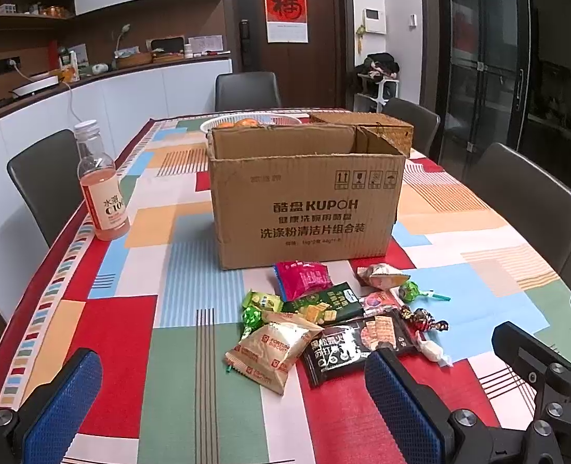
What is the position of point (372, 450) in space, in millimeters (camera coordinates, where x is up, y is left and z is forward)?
(-180, -82, 218)

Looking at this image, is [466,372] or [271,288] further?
[271,288]

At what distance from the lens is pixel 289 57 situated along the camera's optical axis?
2375mm

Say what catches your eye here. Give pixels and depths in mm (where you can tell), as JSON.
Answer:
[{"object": "open cardboard box", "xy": [307, 198], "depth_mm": 369}, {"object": "tan biscuit bag", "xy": [271, 351], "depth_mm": 272}, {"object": "pink drink bottle", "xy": [102, 190], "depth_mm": 427}, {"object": "black cracker pack", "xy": [357, 348], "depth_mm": 293}, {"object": "fruit bowl", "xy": [253, 120]}]

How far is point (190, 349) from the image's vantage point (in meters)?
0.302

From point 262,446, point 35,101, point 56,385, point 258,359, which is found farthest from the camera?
point 35,101

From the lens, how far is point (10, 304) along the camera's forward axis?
79.2 centimetres

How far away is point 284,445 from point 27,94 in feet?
5.429

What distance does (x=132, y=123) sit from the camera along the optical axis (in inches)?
77.06

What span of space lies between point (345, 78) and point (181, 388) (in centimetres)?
265.4

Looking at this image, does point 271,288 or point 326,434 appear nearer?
point 326,434

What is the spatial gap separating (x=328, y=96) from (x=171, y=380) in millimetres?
2742

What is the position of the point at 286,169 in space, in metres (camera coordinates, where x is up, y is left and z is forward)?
(0.068, -0.002, 0.345)

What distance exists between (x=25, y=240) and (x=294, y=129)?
3.639 feet

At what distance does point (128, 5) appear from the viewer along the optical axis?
5.300 ft

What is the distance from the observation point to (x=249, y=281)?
395mm

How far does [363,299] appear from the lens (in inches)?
14.13

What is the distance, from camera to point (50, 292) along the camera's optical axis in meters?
0.349
